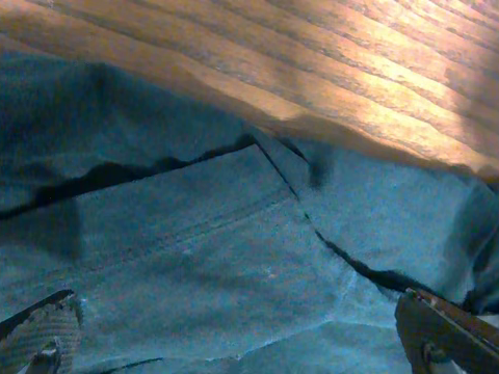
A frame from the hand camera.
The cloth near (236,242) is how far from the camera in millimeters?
~134 millimetres
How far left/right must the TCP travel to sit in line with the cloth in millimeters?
1 millimetre left
